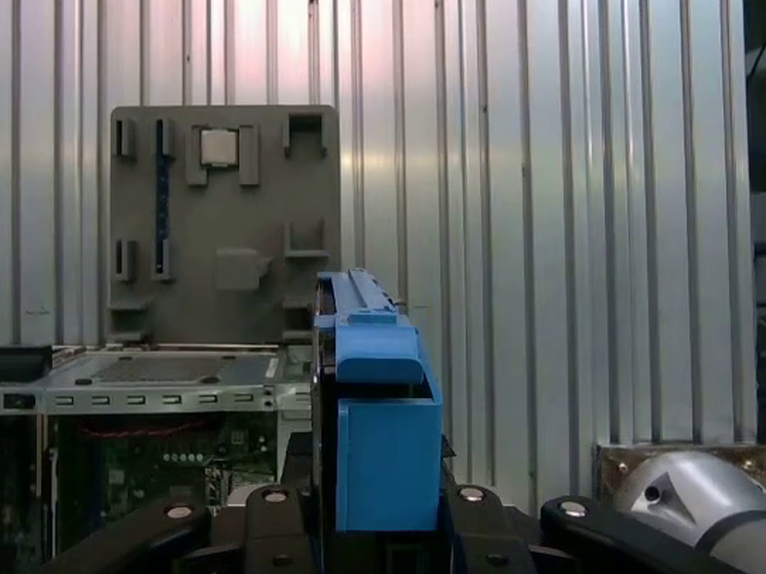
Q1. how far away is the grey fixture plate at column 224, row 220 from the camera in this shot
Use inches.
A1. Maybe 20.3 in.

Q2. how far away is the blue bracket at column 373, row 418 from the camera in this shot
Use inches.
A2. Maybe 4.2 in.

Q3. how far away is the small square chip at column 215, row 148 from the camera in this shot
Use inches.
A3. Maybe 20.0 in.

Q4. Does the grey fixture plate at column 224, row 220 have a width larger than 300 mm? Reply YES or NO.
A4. NO.

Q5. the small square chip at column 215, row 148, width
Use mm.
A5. Probably around 33 mm.

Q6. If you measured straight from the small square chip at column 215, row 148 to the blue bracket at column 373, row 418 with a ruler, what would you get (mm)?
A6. About 431 mm.

